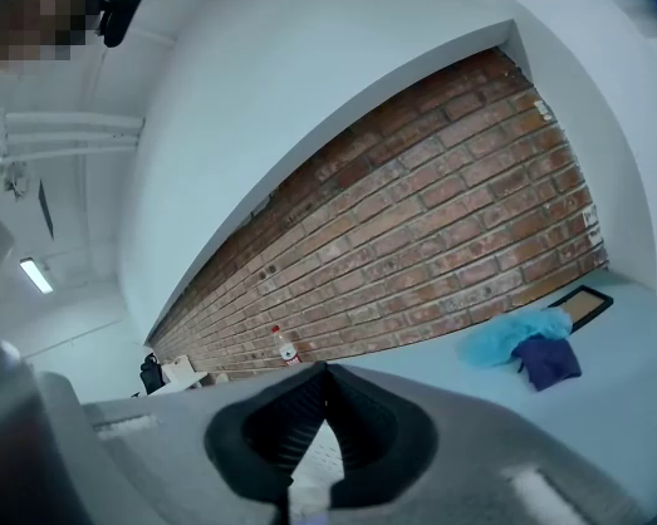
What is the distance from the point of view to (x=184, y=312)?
1324 millimetres

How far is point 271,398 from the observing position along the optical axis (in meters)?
0.06

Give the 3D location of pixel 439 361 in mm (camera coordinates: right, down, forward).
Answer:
(288, 253, 419)

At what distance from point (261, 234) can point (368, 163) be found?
1.573ft

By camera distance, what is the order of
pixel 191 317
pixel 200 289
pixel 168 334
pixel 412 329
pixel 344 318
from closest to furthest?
pixel 412 329
pixel 344 318
pixel 200 289
pixel 191 317
pixel 168 334

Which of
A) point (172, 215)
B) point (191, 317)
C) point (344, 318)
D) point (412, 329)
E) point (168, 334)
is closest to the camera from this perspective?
point (412, 329)

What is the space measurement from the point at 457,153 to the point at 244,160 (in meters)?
0.61

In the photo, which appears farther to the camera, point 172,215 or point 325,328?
point 172,215

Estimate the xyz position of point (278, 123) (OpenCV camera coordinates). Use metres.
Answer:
(-0.137, -0.389, 0.455)

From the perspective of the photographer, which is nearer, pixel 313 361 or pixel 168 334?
pixel 313 361

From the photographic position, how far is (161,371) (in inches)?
76.70

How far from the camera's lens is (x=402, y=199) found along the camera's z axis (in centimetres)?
49.3

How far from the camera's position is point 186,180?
2.343 ft

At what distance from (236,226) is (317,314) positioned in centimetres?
47.9

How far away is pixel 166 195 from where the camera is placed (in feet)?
2.77

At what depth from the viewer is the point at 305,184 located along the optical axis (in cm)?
61.0

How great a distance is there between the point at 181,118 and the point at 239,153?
59.9 centimetres

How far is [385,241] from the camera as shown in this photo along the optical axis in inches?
21.18

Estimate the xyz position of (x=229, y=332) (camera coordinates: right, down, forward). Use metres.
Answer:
(-0.601, 0.421, 1.025)

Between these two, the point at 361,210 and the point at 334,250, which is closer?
the point at 361,210

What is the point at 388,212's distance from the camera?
1.696 ft

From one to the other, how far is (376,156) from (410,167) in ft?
0.33

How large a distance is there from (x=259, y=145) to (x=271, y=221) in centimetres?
28.4
